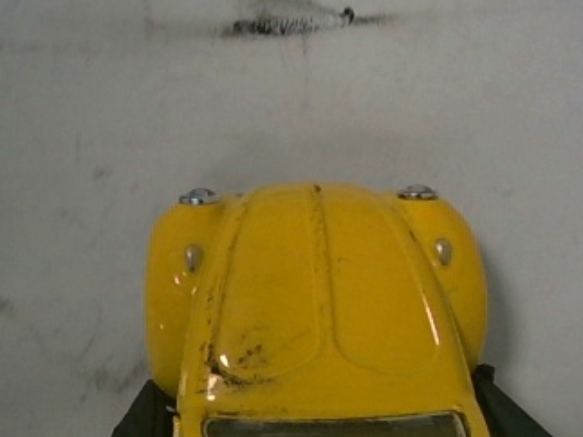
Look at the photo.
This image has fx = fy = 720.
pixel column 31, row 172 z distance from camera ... 114 mm
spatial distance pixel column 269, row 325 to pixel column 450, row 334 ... 23 mm
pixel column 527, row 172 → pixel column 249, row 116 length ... 48 mm
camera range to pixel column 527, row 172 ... 125 mm
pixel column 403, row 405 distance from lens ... 84 mm
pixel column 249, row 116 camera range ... 123 mm
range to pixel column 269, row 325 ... 86 mm
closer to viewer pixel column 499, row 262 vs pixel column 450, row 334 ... pixel column 450, row 334
